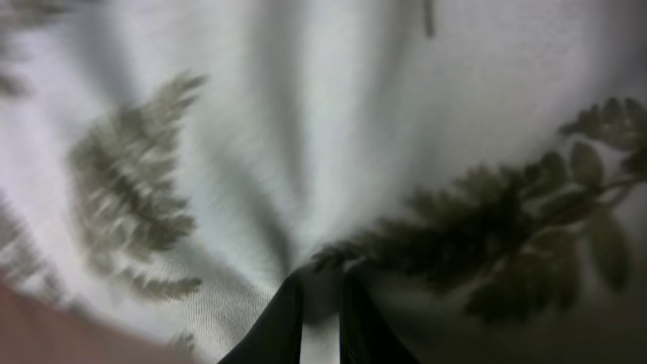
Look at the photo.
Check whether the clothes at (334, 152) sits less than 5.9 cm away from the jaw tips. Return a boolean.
True

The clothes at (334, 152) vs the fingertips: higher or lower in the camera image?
Higher

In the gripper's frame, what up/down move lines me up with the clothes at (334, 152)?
4.3 cm up

